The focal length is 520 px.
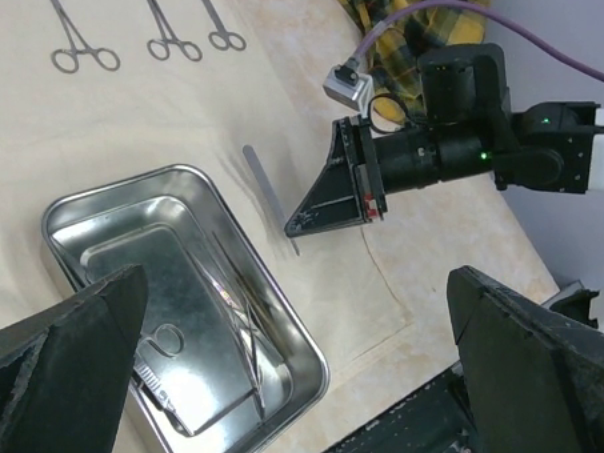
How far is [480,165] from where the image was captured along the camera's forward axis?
1.554ft

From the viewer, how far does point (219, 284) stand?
1.577ft

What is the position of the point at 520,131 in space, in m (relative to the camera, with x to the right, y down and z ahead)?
(0.187, -0.082, 0.445)

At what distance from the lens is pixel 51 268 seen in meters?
0.402

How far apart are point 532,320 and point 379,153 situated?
393 mm

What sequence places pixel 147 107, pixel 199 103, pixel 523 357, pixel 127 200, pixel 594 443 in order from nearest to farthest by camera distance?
pixel 594 443 → pixel 523 357 → pixel 127 200 → pixel 147 107 → pixel 199 103

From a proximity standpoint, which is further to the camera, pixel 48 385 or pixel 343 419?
pixel 343 419

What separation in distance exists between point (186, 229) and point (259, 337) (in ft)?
0.399

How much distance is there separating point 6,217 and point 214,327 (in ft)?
0.623

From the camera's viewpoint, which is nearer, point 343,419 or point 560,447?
point 560,447

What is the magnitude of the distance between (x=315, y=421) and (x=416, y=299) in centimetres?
21.6

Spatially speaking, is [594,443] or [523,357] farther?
[523,357]

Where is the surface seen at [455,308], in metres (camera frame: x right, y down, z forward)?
(0.042, 0.022, 0.144)

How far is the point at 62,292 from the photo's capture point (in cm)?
39.5

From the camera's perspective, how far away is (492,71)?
42.7 centimetres

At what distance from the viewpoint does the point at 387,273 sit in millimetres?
619

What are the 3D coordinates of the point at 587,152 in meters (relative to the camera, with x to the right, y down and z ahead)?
(0.229, -0.059, 0.417)

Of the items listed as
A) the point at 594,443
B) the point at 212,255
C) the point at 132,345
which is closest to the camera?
the point at 594,443

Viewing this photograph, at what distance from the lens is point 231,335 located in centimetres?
46.4

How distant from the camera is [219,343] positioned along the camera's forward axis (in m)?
0.453

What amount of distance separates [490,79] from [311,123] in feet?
0.930

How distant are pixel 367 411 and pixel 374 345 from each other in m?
0.068

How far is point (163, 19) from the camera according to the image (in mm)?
607
